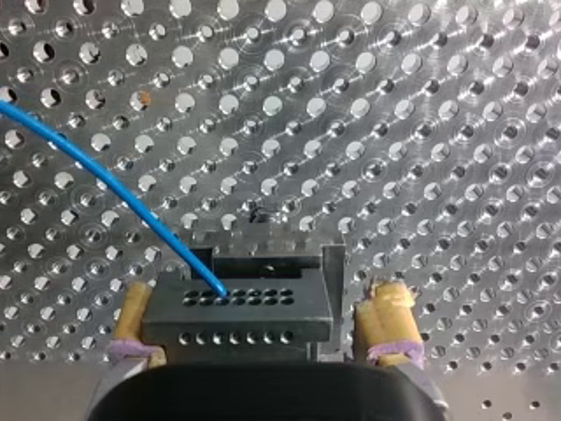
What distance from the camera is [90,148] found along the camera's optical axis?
0.25 m

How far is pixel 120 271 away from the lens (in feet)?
0.93

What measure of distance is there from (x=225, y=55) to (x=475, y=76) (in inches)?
4.50

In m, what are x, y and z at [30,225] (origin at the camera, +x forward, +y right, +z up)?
(0.269, -0.129, -0.008)

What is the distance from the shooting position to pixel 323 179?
0.27 metres

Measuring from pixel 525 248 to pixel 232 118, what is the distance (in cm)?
16.8

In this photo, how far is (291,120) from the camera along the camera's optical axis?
0.827ft

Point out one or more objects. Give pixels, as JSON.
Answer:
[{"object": "connector", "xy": [239, 321]}]

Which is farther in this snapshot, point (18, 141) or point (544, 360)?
point (544, 360)

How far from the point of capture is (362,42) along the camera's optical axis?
0.24 m

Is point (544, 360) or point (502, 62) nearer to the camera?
point (502, 62)

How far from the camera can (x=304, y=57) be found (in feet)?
0.79

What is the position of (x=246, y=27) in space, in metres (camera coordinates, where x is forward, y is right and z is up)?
(0.234, -0.015, 0.080)

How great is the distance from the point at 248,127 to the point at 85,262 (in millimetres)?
115

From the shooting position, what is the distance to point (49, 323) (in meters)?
0.29

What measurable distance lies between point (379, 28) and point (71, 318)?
8.75 inches

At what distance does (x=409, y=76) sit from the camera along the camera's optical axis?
24.6 cm
